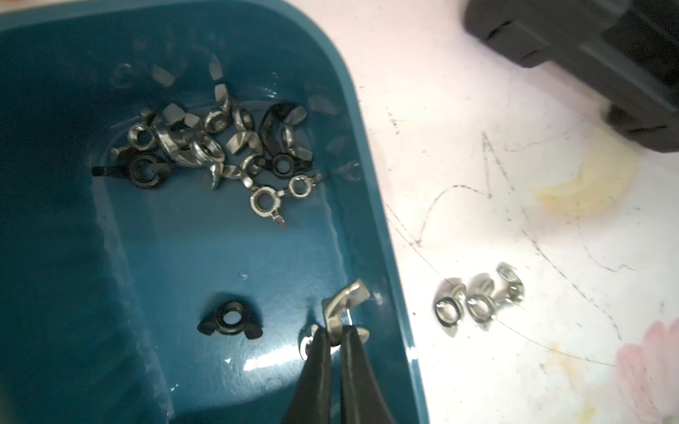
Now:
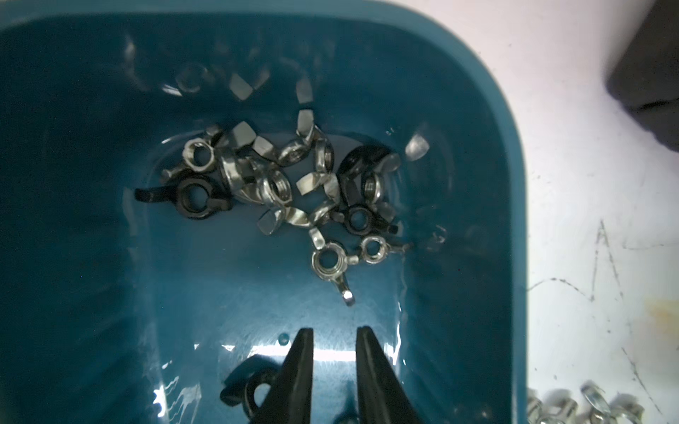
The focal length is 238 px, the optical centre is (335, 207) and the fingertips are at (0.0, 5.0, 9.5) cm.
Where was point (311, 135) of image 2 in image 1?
[228, 103]
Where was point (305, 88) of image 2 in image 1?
[216, 67]
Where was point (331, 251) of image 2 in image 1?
[265, 193]
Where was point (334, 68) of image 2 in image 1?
[235, 47]
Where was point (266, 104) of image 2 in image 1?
[188, 86]
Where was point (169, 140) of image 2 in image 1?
[114, 126]
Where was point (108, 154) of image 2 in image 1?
[65, 144]
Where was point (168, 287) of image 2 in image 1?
[138, 249]
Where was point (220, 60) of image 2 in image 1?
[141, 56]
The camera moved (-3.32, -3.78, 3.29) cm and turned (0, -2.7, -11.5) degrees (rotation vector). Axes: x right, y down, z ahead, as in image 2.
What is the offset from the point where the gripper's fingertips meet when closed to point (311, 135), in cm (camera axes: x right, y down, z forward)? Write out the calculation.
In image 1: (228, 103)
Lens distortion: small
With the camera's turn undone = (228, 103) rotated by (0, 2.7, 11.5) degrees = (263, 87)
Disparity in x = 263 - 311 = -48 px
Pixels from centre = 263 - 335 = -72 px
Depth = (focal length * move right - pixels from centre * move ahead) / disparity = (238 * (-3.32) - (-72) * 3.29) / (-48) = (-790.16 - (-236.88)) / (-48) = -553.28 / (-48) = 11.5 cm
Right of the camera ≈ -1.2 cm
Down from the camera ≈ -3.3 cm
Offset = (right, down, depth) - fingertips = (-1.2, -3.3, 11.5) - (0.0, 5.0, 9.5) = (-1.2, -8.3, 2.0) cm
Would the fingertips close on that exact spot? no
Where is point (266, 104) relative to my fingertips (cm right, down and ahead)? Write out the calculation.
In image 1: (188, 86)
Lens distortion: small, but non-square pixels can throw off triangulation
Depth by eye ≈ 10.8 cm
Right of the camera ≈ -3.1 cm
Down from the camera ≈ -4.4 cm
Offset = (right, down, depth) - fingertips = (-3.1, -4.4, 10.8) - (0.0, 5.0, 9.5) = (-3.1, -9.4, 1.3) cm
Would the fingertips close on that exact spot? no
